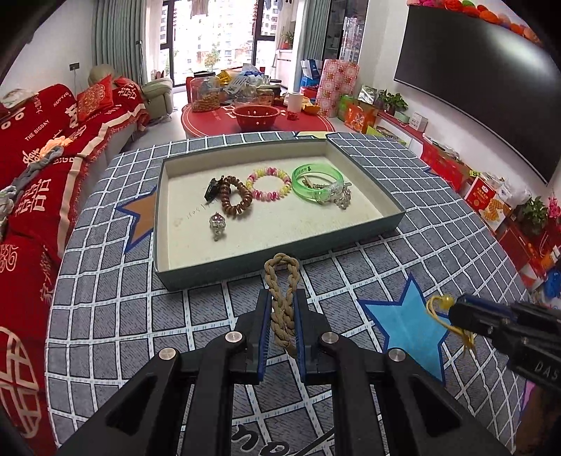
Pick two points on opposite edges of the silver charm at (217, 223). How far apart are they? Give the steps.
Physical size ≈ 2.5 cm
Opposite edges: (214, 213), (221, 234)
Size in the image = √((221 − 214)² + (234 − 213)²) = 22 px
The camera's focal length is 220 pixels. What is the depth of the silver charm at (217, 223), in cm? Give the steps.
Depth = focal length × physical size / size in the image = 220 × 2.5 / 22 = 25.0 cm
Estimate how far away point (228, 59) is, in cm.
313.7
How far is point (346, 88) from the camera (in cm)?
206.0
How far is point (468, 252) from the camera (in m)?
0.259
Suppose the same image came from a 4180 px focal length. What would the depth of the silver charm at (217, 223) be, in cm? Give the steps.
Depth = focal length × physical size / size in the image = 4180 × 2.5 / 22 = 475.0 cm
